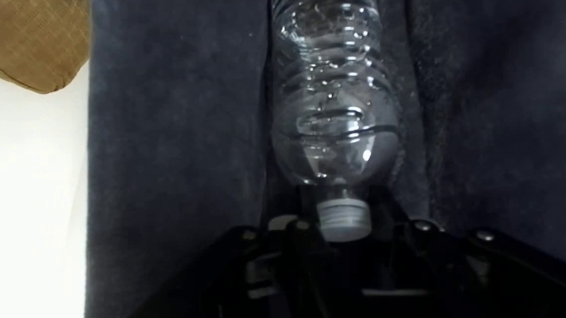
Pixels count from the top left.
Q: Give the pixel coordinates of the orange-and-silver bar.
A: I can't find the orange-and-silver bar in this picture.
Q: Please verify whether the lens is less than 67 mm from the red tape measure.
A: I can't answer that: there isn't a red tape measure in the photo.
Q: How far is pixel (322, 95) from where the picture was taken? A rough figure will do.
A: ~163 mm
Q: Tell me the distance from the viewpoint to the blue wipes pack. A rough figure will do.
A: I can't answer that: there isn't a blue wipes pack in the photo.
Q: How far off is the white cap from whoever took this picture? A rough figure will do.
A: ~151 mm
